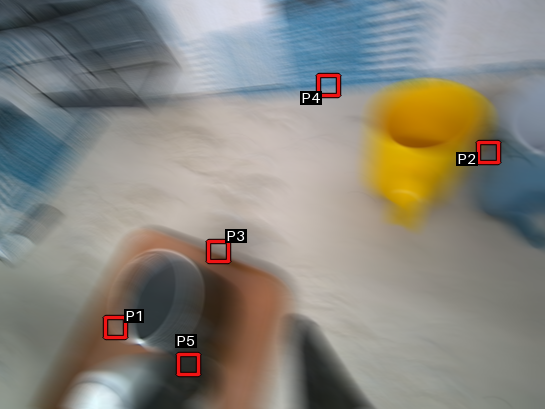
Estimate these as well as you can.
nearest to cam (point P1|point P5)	point P5
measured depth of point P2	21.1 centimeters
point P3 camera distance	32.3 centimeters
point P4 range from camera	43.9 centimeters
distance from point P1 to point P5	33.1 centimeters
